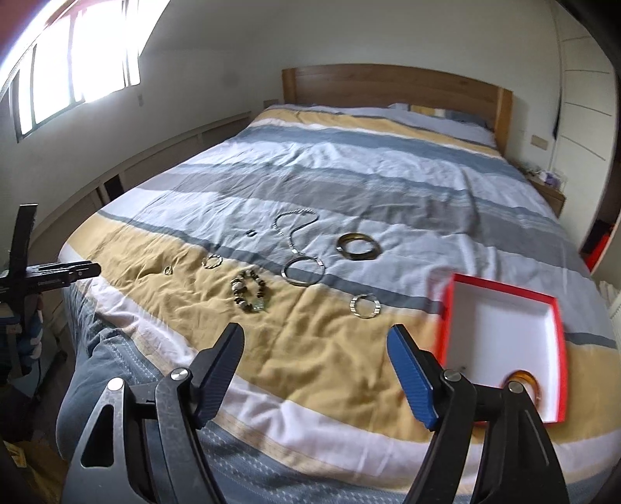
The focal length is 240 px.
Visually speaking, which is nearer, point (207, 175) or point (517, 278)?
point (517, 278)

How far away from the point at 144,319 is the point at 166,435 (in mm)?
362

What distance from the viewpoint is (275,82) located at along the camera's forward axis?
168.3 centimetres

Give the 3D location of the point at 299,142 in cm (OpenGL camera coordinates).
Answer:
(-8.0, 57.4, -102.2)

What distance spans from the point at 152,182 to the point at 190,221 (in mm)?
550

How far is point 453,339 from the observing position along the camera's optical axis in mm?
275

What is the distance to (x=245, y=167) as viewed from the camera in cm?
78.3

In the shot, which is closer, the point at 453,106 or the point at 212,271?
the point at 212,271

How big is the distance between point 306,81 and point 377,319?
2047 millimetres

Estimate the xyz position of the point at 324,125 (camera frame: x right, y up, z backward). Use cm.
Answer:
(5.1, 85.5, -130.1)

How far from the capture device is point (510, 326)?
0.869 ft

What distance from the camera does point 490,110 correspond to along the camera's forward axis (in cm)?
110.6

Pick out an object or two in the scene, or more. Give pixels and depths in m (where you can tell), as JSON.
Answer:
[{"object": "thin silver bangle", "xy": [303, 270]}, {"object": "chunky brown-and-pale beaded bracelet", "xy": [249, 293]}, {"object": "small silver link ring", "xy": [365, 305]}, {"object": "shallow red-rimmed white box", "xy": [504, 287], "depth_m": 0.280}, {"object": "dark tortoiseshell bangle", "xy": [358, 245]}]

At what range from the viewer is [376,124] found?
1.23 m

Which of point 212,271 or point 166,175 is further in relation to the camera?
point 166,175

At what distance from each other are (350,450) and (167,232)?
55.6 cm

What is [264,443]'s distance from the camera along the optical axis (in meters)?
0.20

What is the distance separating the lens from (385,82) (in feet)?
4.43
